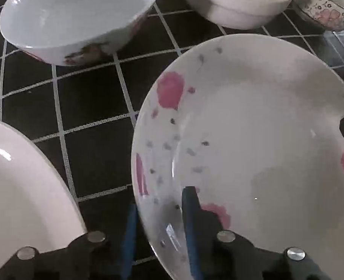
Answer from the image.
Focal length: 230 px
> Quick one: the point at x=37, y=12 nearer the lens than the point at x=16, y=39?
nope
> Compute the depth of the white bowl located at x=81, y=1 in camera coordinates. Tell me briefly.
Estimated at 160 mm.
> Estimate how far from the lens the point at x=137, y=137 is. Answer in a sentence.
The camera is 117 mm from the point at x=137, y=137.
